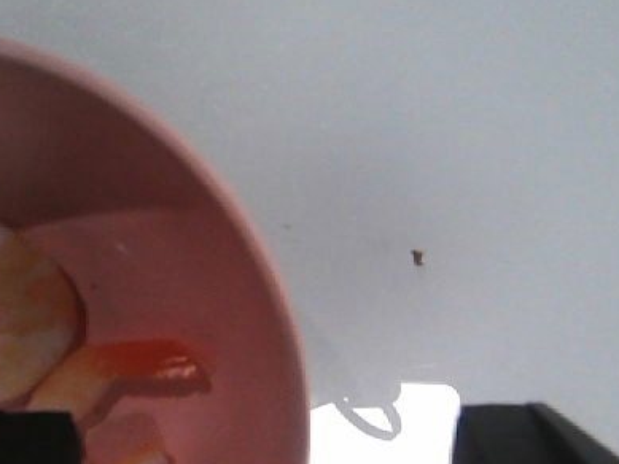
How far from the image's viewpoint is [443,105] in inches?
7.74

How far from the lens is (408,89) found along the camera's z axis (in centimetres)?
19.6

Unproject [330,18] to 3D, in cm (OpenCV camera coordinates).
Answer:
(0.5, -5.2, 19.3)

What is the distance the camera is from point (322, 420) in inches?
7.72

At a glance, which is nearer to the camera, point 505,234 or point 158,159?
point 158,159

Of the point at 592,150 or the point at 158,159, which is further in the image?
the point at 592,150

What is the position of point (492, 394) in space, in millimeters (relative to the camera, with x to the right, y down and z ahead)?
(46, 41, 200)

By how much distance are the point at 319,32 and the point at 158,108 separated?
43 mm

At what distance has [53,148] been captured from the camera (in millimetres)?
156

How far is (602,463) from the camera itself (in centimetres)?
9.3

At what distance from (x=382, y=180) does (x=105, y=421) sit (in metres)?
0.09

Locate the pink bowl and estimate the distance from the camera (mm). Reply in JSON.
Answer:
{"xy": [225, 226], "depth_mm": 138}

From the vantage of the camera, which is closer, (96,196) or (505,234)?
(96,196)

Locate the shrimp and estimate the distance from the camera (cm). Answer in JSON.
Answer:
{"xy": [38, 309], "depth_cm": 17.7}

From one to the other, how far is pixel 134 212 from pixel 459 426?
90 millimetres

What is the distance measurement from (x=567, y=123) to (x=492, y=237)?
0.109 feet

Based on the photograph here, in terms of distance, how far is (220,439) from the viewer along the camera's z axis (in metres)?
0.17

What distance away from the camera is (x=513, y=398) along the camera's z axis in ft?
0.66

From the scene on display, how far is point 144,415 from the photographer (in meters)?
0.18
